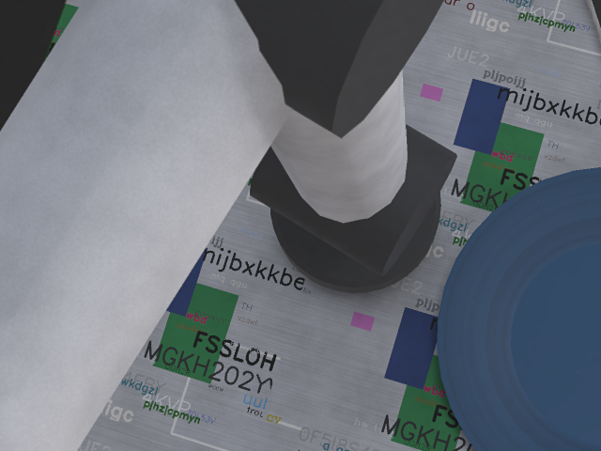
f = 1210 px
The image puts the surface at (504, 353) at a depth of 0.900 metres.
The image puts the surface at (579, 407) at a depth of 0.890 metres.
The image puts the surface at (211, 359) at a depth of 0.917 metres.
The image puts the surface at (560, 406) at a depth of 0.891 metres.
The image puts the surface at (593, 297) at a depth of 0.906 metres.
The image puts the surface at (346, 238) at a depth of 0.791 metres.
